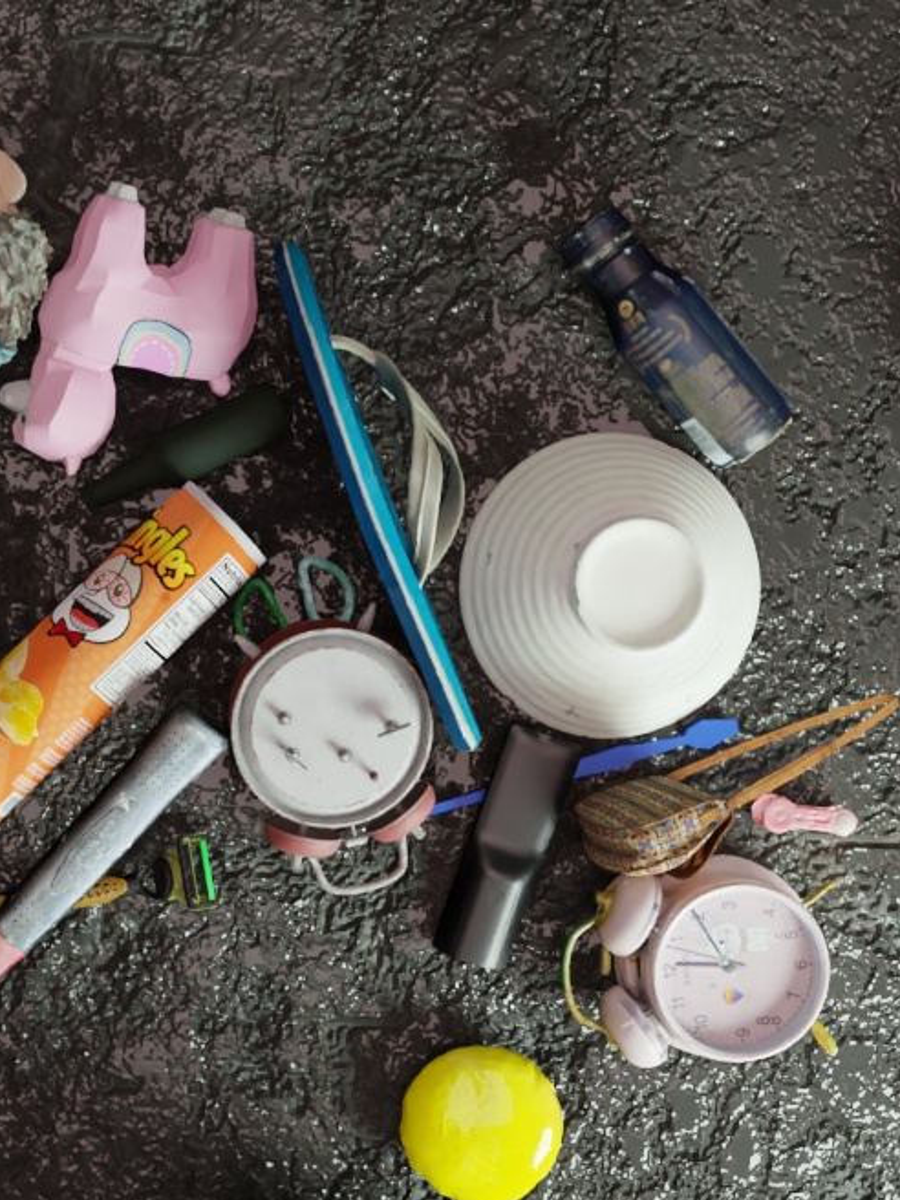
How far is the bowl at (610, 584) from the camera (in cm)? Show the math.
Opposite edges: (606, 431), (606, 740)
Physical size parallel to the image plane ~ 17.3 cm
Size in the image = 740 - 431 = 309 px
Focal length ~ 1680 px
Depth = focal length * physical size / size in the image = 1680 * 17.3 / 309 = 94.1 cm
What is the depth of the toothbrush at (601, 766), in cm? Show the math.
Opposite edges: (433, 814), (738, 725)
Physical size parallel to the image plane ~ 18.5 cm
Size in the image = sqrt((738 - 433)**2 + (814 - 725)**2) = 318 px
Depth = focal length * physical size / size in the image = 1680 * 18.5 / 318 = 97.7 cm
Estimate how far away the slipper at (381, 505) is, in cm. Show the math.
Opposite edges: (279, 245), (465, 752)
Physical size parallel to the image plane ~ 29.2 cm
Size in the image = sqrt((465 - 279)**2 + (752 - 245)**2) = 540 px
Depth = focal length * physical size / size in the image = 1680 * 29.2 / 540 = 90.8 cm
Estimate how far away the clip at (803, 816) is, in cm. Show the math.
Opposite edges: (749, 808), (857, 828)
Physical size parallel to the image plane ~ 6.3 cm
Size in the image = sqrt((857 - 749)**2 + (828 - 808)**2) = 110 px
Depth = focal length * physical size / size in the image = 1680 * 6.3 / 110 = 96.2 cm
